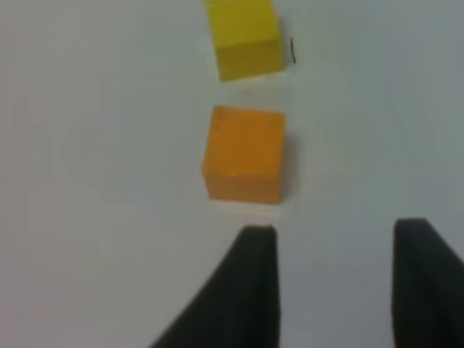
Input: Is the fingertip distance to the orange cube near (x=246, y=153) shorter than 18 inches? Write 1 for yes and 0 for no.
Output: 1
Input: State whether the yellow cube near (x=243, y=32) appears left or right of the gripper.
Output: Left.
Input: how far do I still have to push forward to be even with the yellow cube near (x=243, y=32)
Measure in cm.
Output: I'd say 27.7 centimetres.
